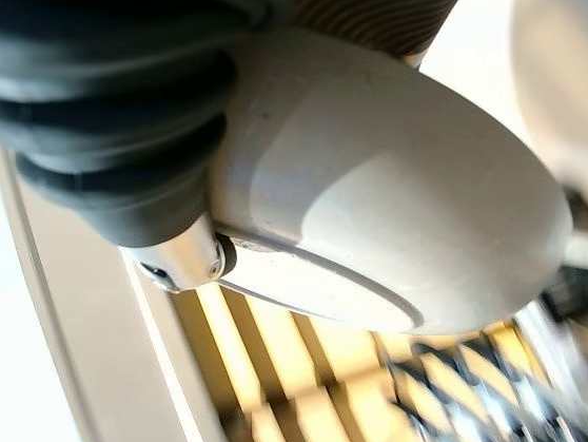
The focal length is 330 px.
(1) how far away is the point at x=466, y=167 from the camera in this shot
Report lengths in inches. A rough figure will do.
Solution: approx. 3 in
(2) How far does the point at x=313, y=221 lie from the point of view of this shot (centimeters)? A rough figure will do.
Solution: approx. 8 cm
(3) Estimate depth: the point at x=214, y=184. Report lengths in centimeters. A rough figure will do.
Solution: approx. 8 cm
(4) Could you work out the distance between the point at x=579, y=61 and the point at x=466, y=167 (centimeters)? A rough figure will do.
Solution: approx. 16 cm
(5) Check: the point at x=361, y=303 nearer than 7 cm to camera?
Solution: no
